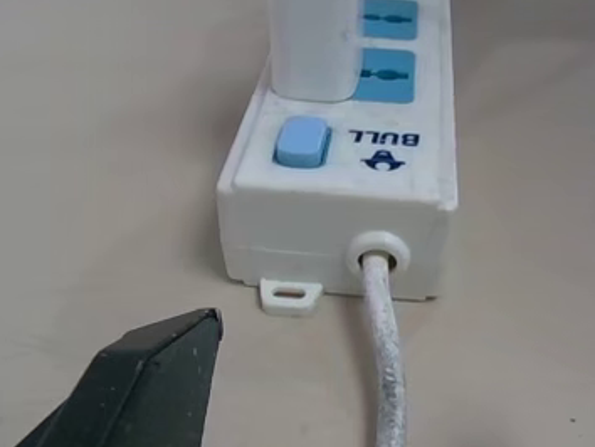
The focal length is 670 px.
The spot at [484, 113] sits 24.0 cm from the camera.
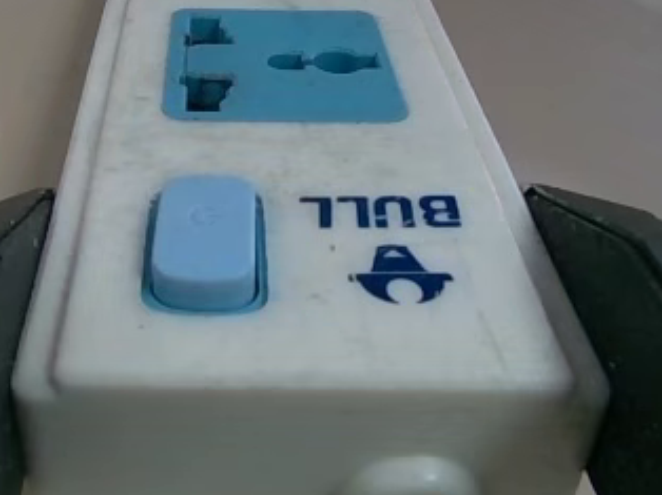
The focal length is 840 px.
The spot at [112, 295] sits 8.2 cm from the camera.
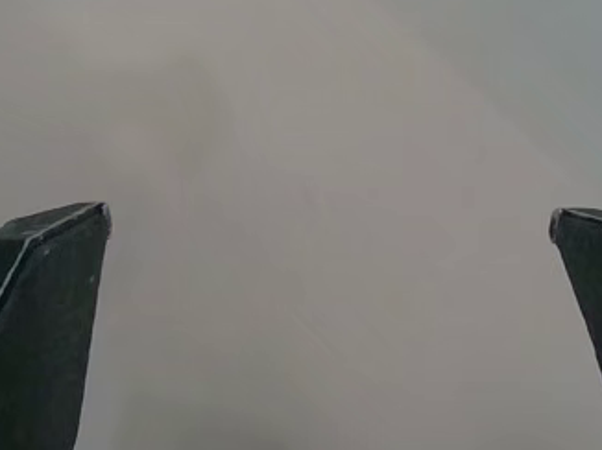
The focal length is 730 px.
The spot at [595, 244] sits 9.6 cm from the camera.
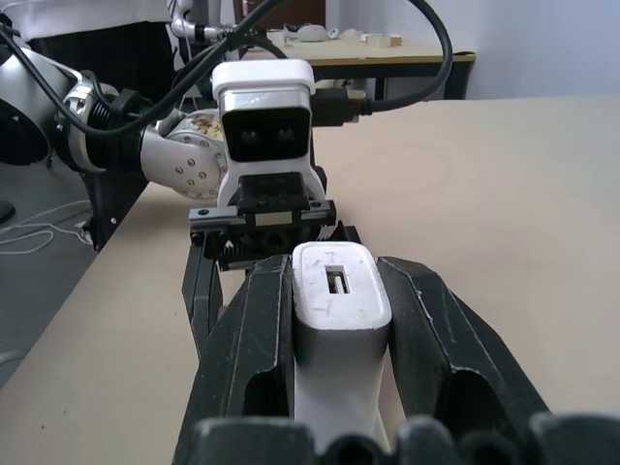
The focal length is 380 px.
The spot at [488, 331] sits 6.7 cm from the camera.
